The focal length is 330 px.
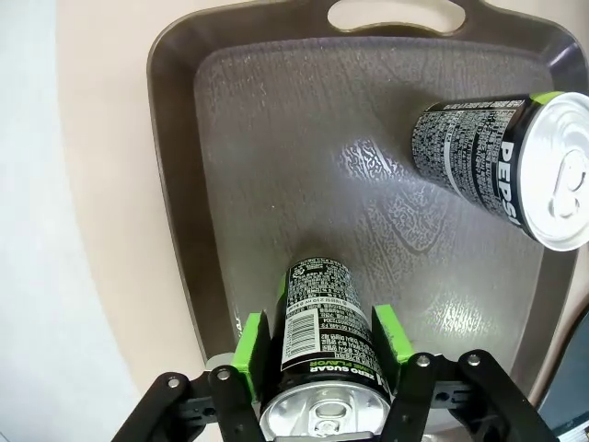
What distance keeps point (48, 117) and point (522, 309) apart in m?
0.405

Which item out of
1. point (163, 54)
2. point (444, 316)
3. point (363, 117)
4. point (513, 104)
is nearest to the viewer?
point (513, 104)

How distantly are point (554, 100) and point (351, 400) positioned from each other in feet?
0.378

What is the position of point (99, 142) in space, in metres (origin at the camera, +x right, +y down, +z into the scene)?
(-0.131, -0.056, 0.194)

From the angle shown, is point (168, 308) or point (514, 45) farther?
point (168, 308)

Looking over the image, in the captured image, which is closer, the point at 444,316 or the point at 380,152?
the point at 380,152

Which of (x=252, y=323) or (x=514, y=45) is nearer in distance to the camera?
(x=252, y=323)

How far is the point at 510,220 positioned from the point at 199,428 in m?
0.125

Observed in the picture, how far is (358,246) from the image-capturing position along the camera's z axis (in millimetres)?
212

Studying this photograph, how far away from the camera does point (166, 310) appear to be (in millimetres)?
234

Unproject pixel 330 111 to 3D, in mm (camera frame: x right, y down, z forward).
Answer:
(21, -66, 186)

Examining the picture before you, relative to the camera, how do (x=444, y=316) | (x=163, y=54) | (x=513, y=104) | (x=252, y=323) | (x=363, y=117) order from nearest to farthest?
1. (x=513, y=104)
2. (x=252, y=323)
3. (x=163, y=54)
4. (x=363, y=117)
5. (x=444, y=316)

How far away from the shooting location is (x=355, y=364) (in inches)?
4.30

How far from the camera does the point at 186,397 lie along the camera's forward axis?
0.300ft

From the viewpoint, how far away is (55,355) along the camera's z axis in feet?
0.862

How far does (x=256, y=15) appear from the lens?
6.05 inches

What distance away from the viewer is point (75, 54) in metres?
0.173

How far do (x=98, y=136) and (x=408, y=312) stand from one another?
0.251m

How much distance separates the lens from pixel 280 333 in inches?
5.47

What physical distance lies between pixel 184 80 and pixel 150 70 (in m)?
0.023

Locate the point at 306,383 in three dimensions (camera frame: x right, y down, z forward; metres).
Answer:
(0.004, 0.052, 0.101)

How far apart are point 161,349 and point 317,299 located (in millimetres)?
169

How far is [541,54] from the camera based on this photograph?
165 mm
